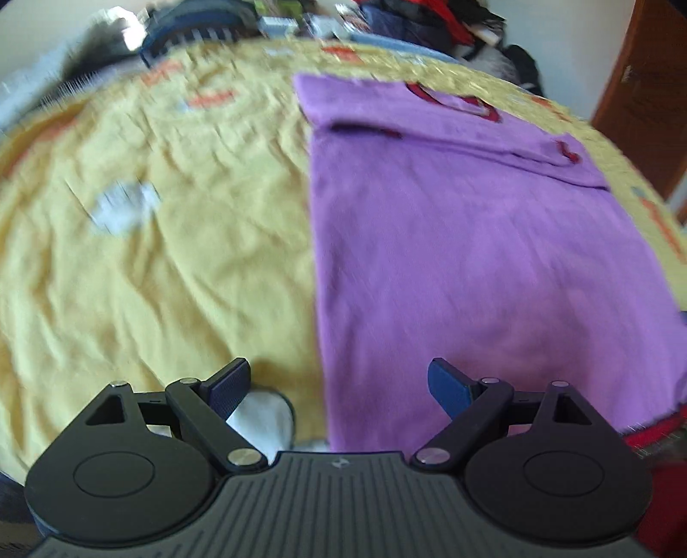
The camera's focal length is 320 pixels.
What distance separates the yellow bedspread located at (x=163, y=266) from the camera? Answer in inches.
The camera is 7.2 in from the yellow bedspread located at (x=163, y=266).
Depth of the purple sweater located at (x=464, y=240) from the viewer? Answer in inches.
Estimated at 9.2 in.
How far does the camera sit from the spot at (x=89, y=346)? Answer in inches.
Estimated at 5.6 in.
